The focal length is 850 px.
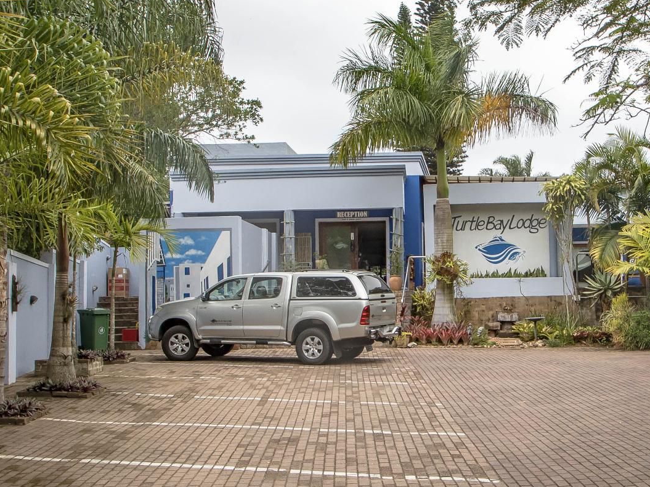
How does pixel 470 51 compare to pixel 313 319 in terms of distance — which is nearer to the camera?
pixel 313 319

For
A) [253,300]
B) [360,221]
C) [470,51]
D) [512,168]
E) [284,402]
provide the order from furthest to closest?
[512,168]
[360,221]
[470,51]
[253,300]
[284,402]

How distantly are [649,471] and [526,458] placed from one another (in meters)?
1.15

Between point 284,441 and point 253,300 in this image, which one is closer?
point 284,441

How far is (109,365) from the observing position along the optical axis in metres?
16.9

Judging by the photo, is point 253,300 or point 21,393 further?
point 253,300

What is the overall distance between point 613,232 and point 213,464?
15.9 m

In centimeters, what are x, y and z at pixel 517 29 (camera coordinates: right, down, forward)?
(200, -222, 881)

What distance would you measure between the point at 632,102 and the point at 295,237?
2025 cm

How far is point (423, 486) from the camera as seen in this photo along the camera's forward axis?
24.4ft

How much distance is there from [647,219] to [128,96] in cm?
1306

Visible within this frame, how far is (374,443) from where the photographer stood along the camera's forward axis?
9.23 metres

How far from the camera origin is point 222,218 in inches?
891

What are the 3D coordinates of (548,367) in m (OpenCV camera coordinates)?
(4.09, 2.28, 15.72)

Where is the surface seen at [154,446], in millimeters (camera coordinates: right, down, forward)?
(-1814, 2158, 9135)

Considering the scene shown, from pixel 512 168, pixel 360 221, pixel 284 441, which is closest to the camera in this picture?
pixel 284 441

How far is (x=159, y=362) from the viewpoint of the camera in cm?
1735

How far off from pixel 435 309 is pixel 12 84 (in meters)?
16.2

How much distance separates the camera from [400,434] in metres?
9.72

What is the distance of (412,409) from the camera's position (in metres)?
11.4

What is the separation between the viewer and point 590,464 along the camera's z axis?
26.7ft

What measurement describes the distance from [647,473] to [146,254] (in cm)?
1482

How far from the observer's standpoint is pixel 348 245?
29.0 m
